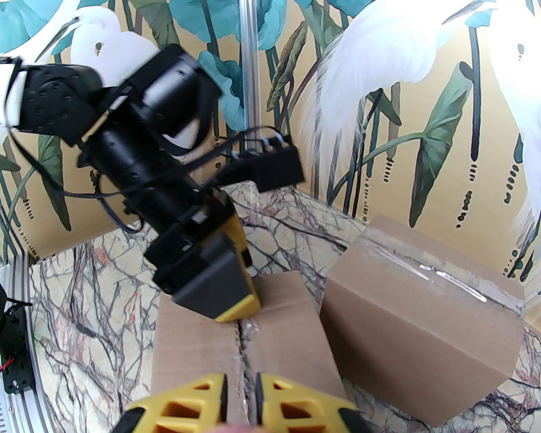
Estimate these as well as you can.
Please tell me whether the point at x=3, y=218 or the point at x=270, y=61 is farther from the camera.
The point at x=270, y=61.
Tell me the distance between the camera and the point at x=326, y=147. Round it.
About 65 cm.
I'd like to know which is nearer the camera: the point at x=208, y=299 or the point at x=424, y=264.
The point at x=208, y=299.
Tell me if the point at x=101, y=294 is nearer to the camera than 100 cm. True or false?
True.
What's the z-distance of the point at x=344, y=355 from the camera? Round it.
About 29 cm.
